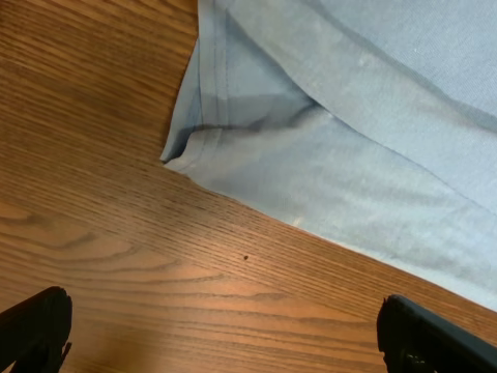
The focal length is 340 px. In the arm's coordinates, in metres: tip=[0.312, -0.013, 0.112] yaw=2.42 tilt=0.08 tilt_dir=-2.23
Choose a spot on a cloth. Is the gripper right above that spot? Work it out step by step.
Cloth: at (364, 114)
Spot straight below the gripper: (226, 172)
Gap right in the image ~ 0.078 m
Gap up in the image ~ 0.035 m
Image right, in the arm's axes = (cos(yaw), sin(yaw)) = (cos(2.42), sin(2.42)) = (-0.751, 0.661)
Image up, in the arm's axes = (-sin(yaw), cos(yaw)) = (-0.661, -0.751)
Move = gap right * image right + gap up * image up = 0.078 * (-0.751, 0.661) + 0.035 * (-0.661, -0.751) = (-0.082, 0.025) m
New position = tip + move = (0.312, -0.013) + (-0.082, 0.025) = (0.230, 0.012) m
Length of the move = sqrt((-0.082)**2 + 0.025**2) = 0.086 m
Lined up (within 0.02 m)? 0.086 >= 0.02, so no
